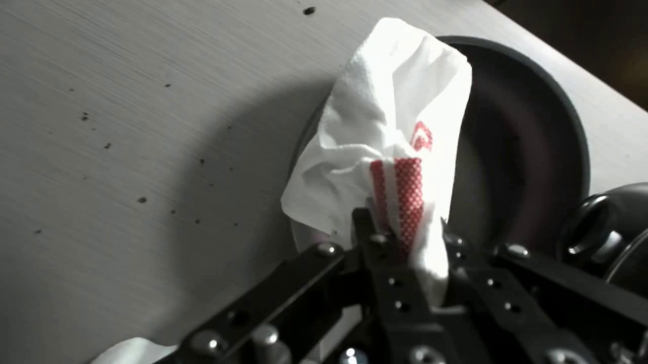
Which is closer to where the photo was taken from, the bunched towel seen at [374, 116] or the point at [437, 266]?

The point at [437, 266]

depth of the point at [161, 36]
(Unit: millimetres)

375 millimetres

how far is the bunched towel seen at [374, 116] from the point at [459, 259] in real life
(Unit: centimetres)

7.7 centimetres

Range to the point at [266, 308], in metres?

0.093 metres

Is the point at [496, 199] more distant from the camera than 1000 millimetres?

No

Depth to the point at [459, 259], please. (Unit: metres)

0.119 metres

